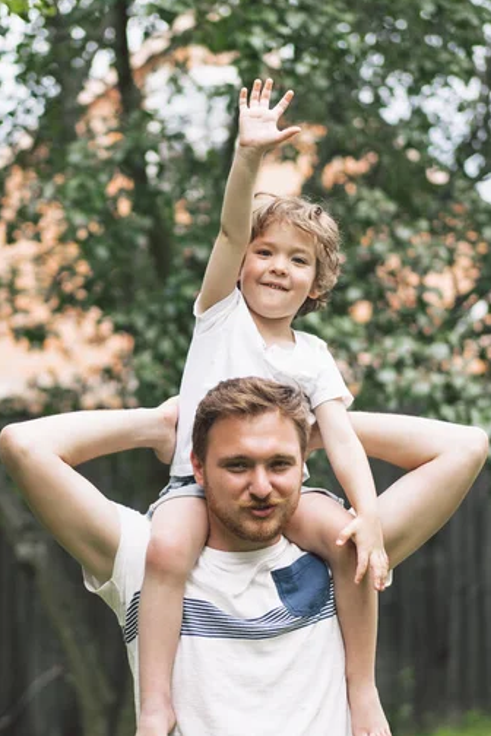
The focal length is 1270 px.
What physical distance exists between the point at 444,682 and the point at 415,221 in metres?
3.76

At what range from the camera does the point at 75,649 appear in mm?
5527

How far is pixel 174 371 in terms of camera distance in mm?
4281

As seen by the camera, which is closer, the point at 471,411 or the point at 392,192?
the point at 471,411

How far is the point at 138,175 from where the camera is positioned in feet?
15.8

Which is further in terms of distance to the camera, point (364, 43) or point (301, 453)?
point (364, 43)

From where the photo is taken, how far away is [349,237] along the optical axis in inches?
184

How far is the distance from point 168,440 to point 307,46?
7.38ft

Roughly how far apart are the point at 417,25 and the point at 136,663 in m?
3.35

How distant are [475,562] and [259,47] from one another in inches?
185

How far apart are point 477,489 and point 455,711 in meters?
1.35

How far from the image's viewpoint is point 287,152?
4.85 m

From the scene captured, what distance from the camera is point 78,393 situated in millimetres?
5995

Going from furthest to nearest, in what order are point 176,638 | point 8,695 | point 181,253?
point 8,695 > point 181,253 > point 176,638

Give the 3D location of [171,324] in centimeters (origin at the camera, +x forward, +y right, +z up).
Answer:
(441, -26, 15)

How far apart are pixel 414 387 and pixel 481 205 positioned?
979 millimetres

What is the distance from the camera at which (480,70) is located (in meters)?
5.42

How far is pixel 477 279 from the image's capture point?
4885 millimetres

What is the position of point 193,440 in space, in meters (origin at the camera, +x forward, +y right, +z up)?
(2.11, -0.09, -0.12)

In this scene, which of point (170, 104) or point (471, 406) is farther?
point (170, 104)

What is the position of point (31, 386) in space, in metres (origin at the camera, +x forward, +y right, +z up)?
(6.00, -1.01, -0.09)

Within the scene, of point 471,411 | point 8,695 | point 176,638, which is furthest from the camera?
point 8,695

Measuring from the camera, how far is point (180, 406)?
2.36 m
